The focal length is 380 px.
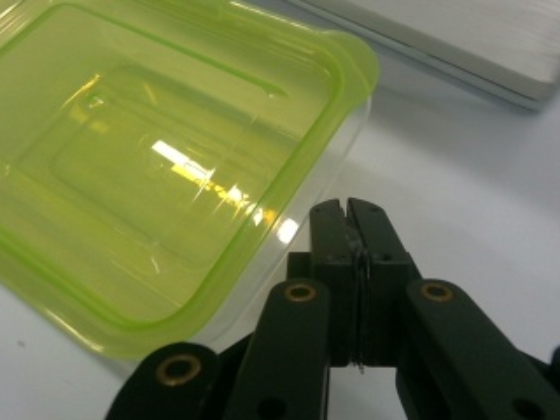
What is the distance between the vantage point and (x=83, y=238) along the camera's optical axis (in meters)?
0.156

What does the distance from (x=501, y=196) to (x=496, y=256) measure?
25 mm

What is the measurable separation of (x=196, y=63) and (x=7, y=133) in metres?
0.094

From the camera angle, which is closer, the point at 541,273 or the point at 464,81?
the point at 541,273

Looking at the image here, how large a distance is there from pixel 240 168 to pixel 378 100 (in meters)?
0.069

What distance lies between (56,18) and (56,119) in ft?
0.234

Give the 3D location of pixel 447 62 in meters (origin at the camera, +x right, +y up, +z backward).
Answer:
(0.074, 0.065, -0.162)

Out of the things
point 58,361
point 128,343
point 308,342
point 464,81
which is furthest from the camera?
point 464,81

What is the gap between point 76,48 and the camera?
20.7 cm

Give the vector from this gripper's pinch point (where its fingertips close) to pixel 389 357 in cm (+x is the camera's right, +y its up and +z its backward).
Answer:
(0.5, -2.2, 3.4)

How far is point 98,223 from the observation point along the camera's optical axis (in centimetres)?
15.9

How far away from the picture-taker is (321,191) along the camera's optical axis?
152 mm

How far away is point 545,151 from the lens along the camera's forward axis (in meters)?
0.146

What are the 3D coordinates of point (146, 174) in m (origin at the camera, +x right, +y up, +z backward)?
(-0.057, 0.015, -0.169)

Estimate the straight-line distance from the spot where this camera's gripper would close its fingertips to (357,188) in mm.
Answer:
46

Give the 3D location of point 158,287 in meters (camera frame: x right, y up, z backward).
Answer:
(-0.042, -0.027, -0.137)

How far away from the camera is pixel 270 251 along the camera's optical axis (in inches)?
5.62

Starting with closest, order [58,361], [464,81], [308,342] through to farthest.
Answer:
1. [308,342]
2. [58,361]
3. [464,81]

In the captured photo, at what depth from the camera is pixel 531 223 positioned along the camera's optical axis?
13.5 cm

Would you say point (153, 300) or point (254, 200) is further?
point (254, 200)

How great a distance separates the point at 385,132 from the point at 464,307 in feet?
0.361

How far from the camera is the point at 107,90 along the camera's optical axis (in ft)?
0.630

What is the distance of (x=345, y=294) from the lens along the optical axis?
79 mm

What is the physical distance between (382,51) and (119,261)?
14.8cm

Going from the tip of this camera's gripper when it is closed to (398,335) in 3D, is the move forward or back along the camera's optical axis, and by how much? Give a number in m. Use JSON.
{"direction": "back", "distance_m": 0.036}

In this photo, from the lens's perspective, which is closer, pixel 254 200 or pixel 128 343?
pixel 128 343

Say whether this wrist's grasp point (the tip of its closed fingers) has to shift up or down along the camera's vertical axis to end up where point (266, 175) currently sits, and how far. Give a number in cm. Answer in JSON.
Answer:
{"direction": "up", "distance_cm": 2.3}
